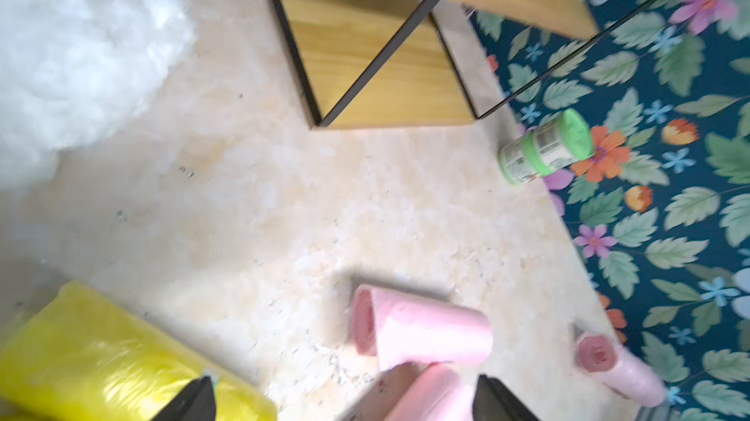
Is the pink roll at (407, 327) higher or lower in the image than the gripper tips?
Higher
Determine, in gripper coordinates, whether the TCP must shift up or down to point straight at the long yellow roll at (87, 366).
Down
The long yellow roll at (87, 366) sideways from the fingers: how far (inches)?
4.8 in left
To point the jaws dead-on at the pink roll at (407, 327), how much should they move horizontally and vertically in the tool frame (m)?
0.046 m right, 0.113 m down
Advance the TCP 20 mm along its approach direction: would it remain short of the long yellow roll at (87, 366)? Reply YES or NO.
YES
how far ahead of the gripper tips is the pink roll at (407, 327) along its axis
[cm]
Approximately 13.5 cm
